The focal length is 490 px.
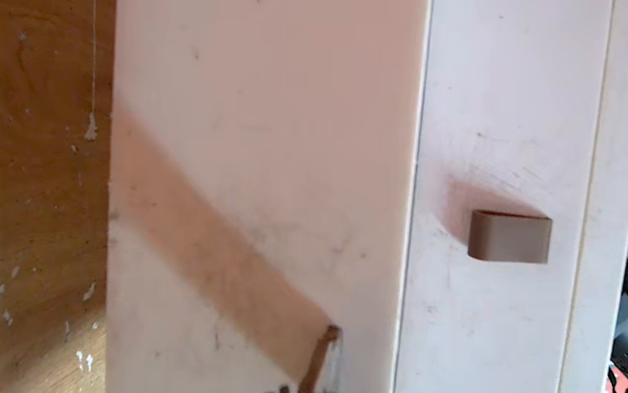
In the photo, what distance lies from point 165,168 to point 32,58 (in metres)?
0.101

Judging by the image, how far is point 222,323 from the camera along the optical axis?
0.127 m

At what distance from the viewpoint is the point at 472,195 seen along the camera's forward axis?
235 mm

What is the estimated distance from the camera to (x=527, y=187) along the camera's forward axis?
0.756ft

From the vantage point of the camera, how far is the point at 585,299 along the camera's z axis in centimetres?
23.7

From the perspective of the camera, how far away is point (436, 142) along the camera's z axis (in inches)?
9.15

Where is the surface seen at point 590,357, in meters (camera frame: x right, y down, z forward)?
(0.129, 0.069, 0.243)

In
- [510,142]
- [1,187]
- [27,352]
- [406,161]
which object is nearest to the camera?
[406,161]

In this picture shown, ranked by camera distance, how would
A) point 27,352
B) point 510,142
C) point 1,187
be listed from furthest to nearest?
point 510,142, point 27,352, point 1,187

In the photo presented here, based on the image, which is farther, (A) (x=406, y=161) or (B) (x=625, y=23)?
(B) (x=625, y=23)

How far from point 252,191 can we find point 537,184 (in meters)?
0.162

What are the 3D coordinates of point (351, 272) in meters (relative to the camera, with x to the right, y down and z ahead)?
(0.009, 0.016, 0.117)

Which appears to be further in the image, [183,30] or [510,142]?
[510,142]

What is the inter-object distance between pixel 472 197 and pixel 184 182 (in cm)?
15.7

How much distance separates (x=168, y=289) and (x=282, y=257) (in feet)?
0.106

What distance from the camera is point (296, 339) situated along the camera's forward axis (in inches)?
4.87

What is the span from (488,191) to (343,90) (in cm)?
14.7

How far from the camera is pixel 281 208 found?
0.117 m

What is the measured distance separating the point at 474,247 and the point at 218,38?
6.47 inches

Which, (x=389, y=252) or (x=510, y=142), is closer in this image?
(x=389, y=252)

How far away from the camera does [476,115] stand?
227 millimetres

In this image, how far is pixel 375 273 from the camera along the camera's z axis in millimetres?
116

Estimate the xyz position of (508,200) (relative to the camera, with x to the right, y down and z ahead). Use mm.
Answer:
(91, 0, 233)
